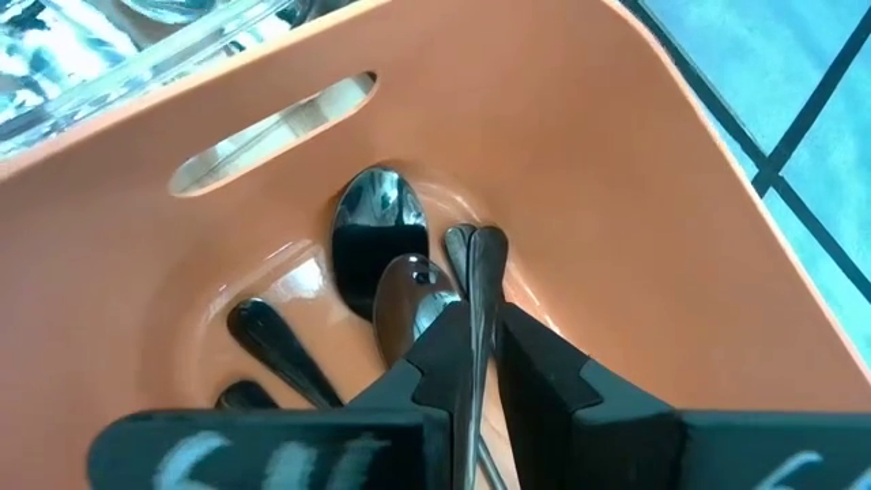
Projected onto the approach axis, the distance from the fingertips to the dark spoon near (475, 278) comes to 9 centimeters.
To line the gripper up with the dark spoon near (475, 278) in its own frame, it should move 1 centimeter to the right and 3 centimeters down.
